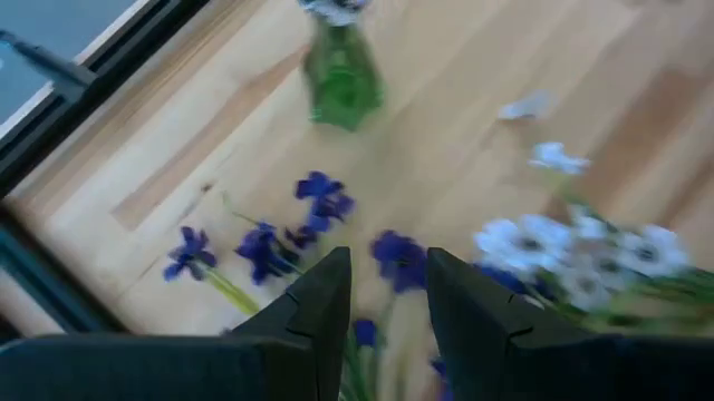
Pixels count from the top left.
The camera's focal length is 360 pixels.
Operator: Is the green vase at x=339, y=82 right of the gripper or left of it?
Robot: Left.
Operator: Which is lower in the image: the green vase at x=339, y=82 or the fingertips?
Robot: The fingertips.
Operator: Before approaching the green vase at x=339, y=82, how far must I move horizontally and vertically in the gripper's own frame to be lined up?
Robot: Left 2.6 centimetres, up 4.8 centimetres.
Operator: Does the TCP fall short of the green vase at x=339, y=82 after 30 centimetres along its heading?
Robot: No.
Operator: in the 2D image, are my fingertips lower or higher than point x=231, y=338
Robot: Higher.
